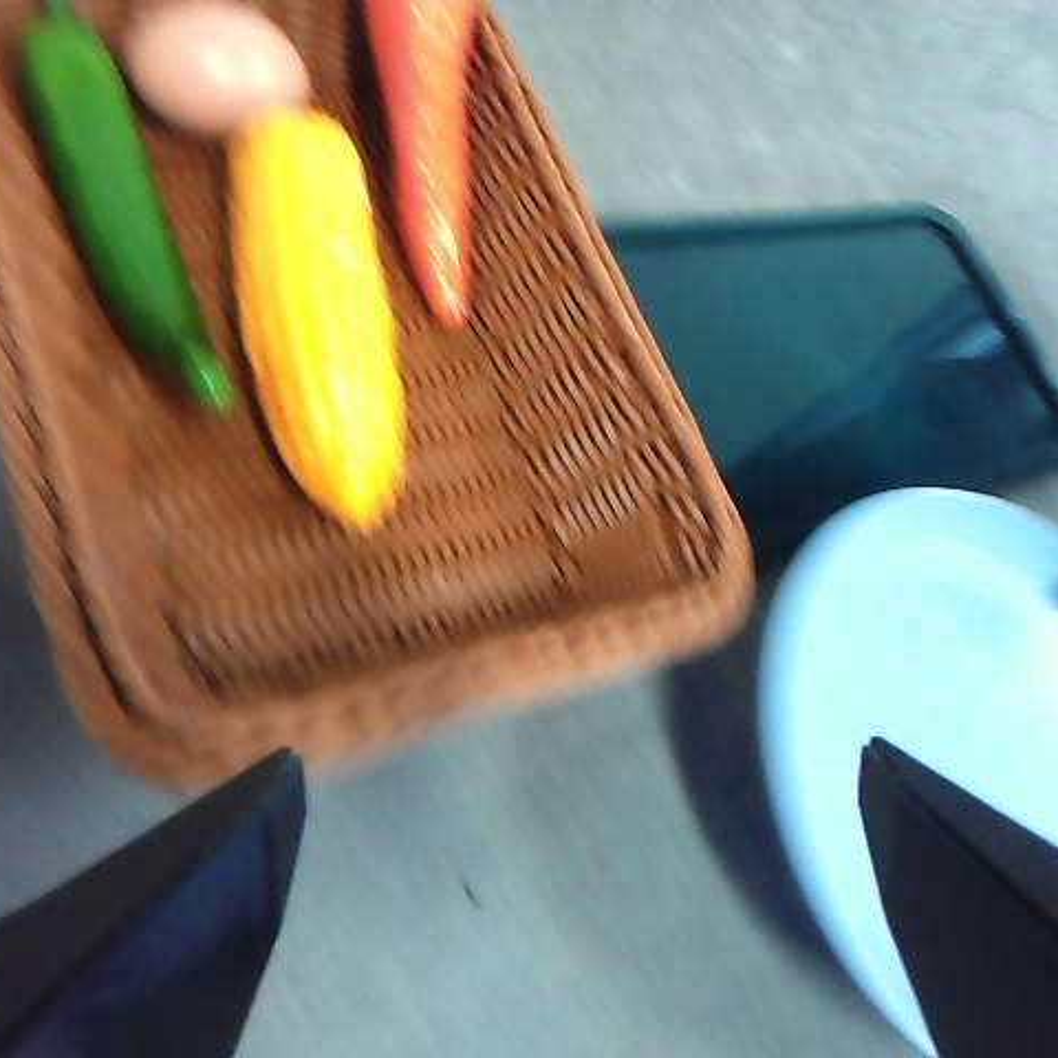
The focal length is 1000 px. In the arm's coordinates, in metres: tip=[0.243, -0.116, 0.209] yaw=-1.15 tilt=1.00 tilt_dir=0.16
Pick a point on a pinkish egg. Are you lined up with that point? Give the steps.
Pinkish egg: at (219, 58)
Spot straight below the gripper: (328, 1010)
Gap right in the image ≈ -0.087 m
Gap up in the image ≈ 0.276 m
Image right, in the arm's axes = (cos(yaw), sin(yaw)) = (cos(-1.15), sin(-1.15)) = (0.408, -0.913)
Image up, in the arm's axes = (-sin(yaw), cos(yaw)) = (0.913, 0.408)
Move = gap right · image right + gap up · image up = -0.087 · (0.408, -0.913) + 0.276 · (0.913, 0.408) = (0.216, 0.192) m
Goal = tip + move = (0.243, -0.116) + (0.216, 0.192) = (0.459, 0.076) m
Length of the move = √(0.216² + 0.192²) = 0.289 m
Lined up (within 0.02 m)? 0.289 ≥ 0.02, so no
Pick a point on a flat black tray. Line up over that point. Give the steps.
Flat black tray: at (834, 355)
Spot straight below the gripper: (328, 1010)
Gap right in the image ≈ 0.193 m
Gap up in the image ≈ 0.287 m
Image right, in the arm's axes = (cos(yaw), sin(yaw)) = (cos(-1.15), sin(-1.15)) = (0.408, -0.913)
Image up, in the arm's axes = (-sin(yaw), cos(yaw)) = (0.913, 0.408)
Move = gap right · image right + gap up · image up = 0.193 · (0.408, -0.913) + 0.287 · (0.913, 0.408) = (0.341, -0.059) m
Goal = tip + move = (0.243, -0.116) + (0.341, -0.059) = (0.584, -0.175) m
Length of the move = √(0.341² + (-0.059)²) = 0.346 m
Lined up before the move (within 0.02 m)? 0.346 ≥ 0.02, so no
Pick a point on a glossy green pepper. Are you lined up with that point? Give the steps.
Glossy green pepper: at (117, 199)
Spot straight below the gripper: (328, 1010)
Gap right in the image ≈ -0.105 m
Gap up in the image ≈ 0.214 m
Image right, in the arm's axes = (cos(yaw), sin(yaw)) = (cos(-1.15), sin(-1.15)) = (0.408, -0.913)
Image up, in the arm's axes = (-sin(yaw), cos(yaw)) = (0.913, 0.408)
Move = gap right · image right + gap up · image up = -0.105 · (0.408, -0.913) + 0.214 · (0.913, 0.408) = (0.153, 0.183) m
Goal = tip + move = (0.243, -0.116) + (0.153, 0.183) = (0.396, 0.067) m
Length of the move = √(0.153² + 0.183²) = 0.239 m
Lined up (within 0.02 m)? 0.239 ≥ 0.02, so no
